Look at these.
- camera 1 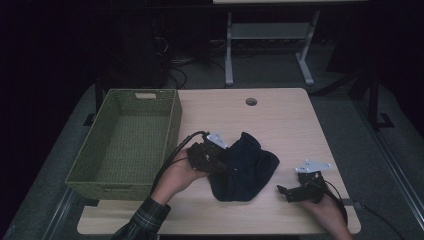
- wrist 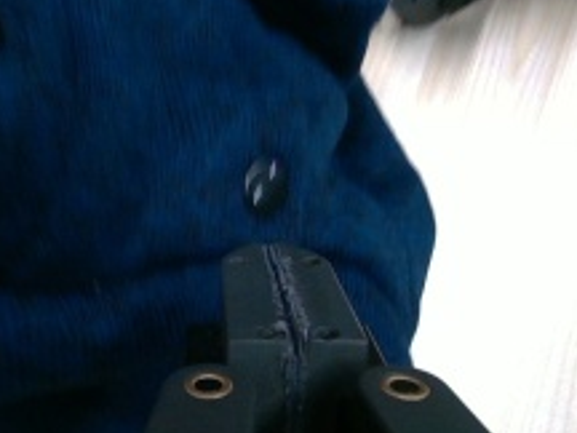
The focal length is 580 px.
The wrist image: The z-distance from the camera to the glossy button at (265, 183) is 0.13 m.
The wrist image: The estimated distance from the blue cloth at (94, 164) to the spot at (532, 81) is 0.22 m.
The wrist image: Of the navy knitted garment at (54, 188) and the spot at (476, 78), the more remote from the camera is the spot at (476, 78).
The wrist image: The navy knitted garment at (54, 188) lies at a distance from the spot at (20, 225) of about 0.01 m.
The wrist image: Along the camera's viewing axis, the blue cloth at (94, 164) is 0.12 m out.
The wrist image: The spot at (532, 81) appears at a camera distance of 0.28 m.
